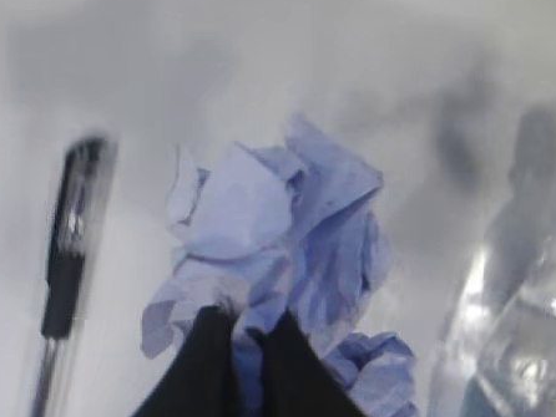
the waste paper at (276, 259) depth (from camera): 0.116 m
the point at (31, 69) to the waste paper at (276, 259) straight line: 0.137 m
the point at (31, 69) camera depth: 0.207 m
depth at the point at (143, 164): 0.211 m
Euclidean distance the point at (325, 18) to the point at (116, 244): 0.106 m
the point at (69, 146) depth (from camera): 0.211 m
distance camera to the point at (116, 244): 0.216 m
